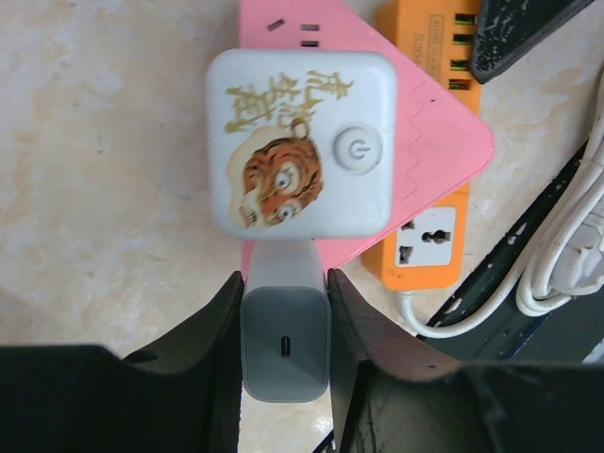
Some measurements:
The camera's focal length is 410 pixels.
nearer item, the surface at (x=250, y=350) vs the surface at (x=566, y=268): the surface at (x=250, y=350)
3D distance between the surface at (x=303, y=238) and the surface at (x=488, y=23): 0.153 meters
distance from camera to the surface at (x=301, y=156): 0.121 meters
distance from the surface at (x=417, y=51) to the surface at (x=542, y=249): 0.149 meters
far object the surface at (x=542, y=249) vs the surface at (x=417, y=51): the surface at (x=542, y=249)
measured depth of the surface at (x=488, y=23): 0.199 meters
